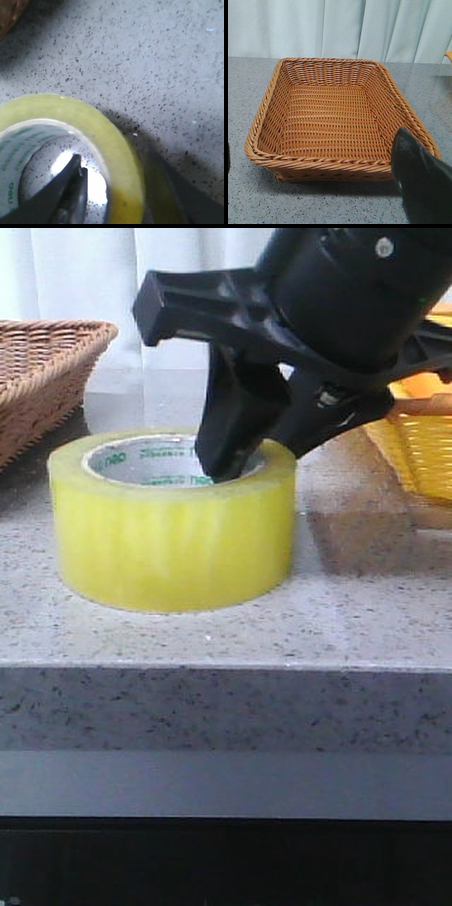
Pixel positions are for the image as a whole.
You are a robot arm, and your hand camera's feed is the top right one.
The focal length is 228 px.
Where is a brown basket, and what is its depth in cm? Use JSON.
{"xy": [330, 117], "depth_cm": 43.6}
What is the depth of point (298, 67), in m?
0.535
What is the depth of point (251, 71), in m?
0.625
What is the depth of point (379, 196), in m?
0.301
